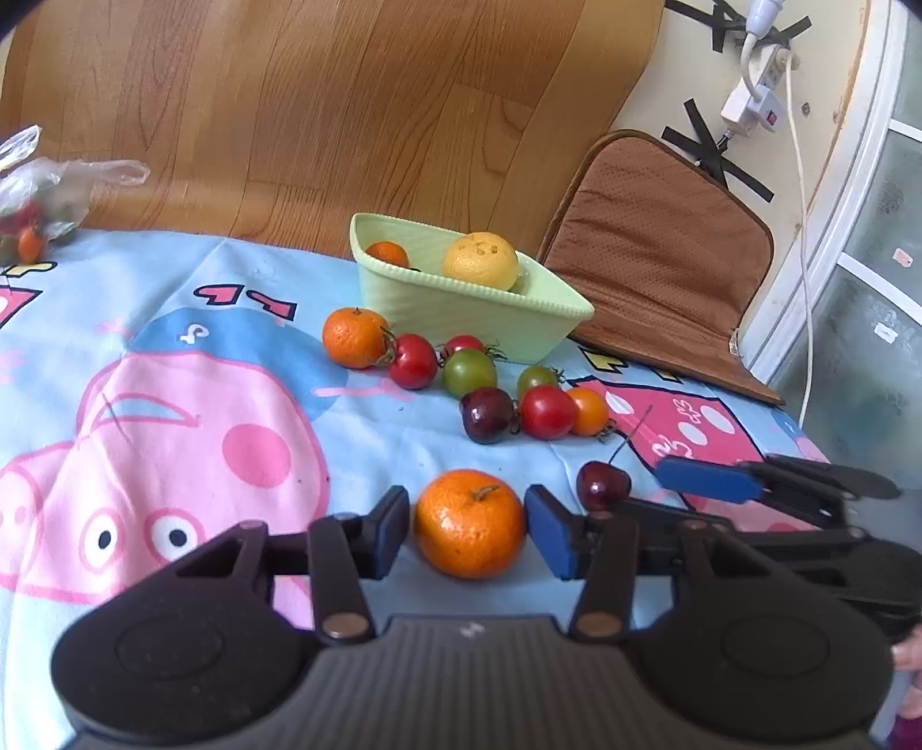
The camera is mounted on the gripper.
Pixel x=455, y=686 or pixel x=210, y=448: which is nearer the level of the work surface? Pixel x=210, y=448.
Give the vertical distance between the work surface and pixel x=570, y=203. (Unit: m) 0.105 m.
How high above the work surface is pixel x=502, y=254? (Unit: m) 0.050 m.
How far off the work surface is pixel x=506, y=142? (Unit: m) 0.144 m.
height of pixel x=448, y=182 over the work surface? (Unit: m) 0.084 m.
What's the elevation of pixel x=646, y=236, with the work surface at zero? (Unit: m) 0.106 m.
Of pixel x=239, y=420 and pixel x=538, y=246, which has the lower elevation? Pixel x=239, y=420.
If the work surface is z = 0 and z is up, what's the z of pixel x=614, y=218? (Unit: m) 0.109 m.
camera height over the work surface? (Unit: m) 0.131 m.
